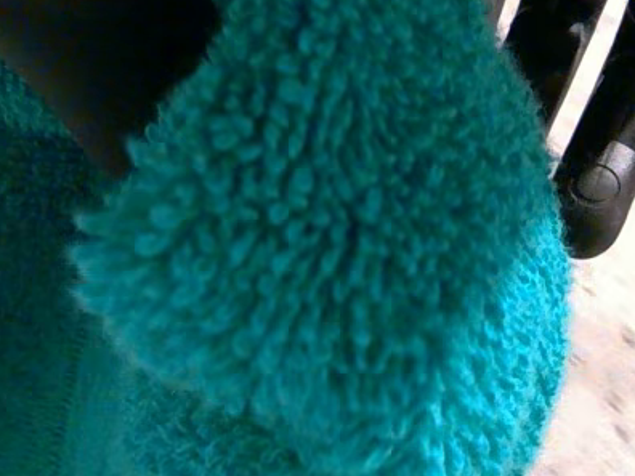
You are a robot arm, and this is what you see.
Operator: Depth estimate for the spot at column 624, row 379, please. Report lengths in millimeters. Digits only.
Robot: 512
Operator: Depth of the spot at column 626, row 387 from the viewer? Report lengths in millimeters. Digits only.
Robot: 509
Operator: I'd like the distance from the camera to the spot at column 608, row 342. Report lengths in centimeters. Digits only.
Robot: 52.2
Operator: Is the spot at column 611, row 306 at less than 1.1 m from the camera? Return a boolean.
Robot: True
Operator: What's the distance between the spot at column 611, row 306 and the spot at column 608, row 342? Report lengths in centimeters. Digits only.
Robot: 3.2
